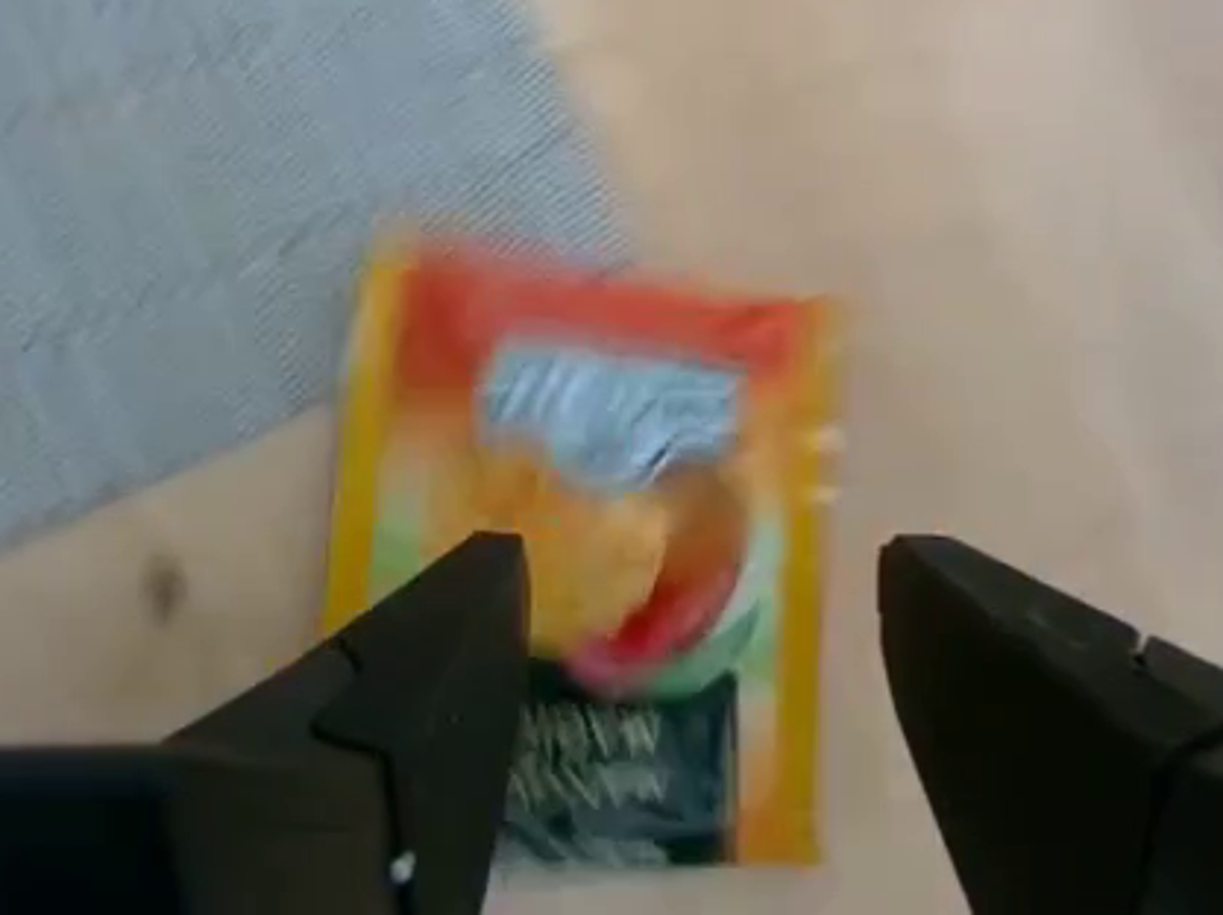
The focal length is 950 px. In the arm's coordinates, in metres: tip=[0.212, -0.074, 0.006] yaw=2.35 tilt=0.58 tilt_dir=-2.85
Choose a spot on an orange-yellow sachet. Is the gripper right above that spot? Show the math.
Orange-yellow sachet: pixel (593, 549)
Where the gripper would land: (665, 552)
Offset right in the image ≈ -0.009 m
Offset up in the image ≈ 0.001 m
Image right, in the arm's axes = (cos(yaw), sin(yaw)) = (cos(2.35), sin(2.35)) = (-0.703, 0.711)
Image up, in the arm's axes = (-sin(yaw), cos(yaw)) = (-0.711, -0.703)
Move = offset right · image right + offset up · image up = -0.009 · (-0.703, 0.711) + 0.001 · (-0.711, -0.703) = (0.006, -0.007) m
Target = tip + move = (0.212, -0.074) + (0.006, -0.007) = (0.218, -0.081) m
Distance to move = √(0.006² + (-0.007)²) = 0.009 m
Lined up (within 0.02 m)? 0.009 < 0.02, so yes
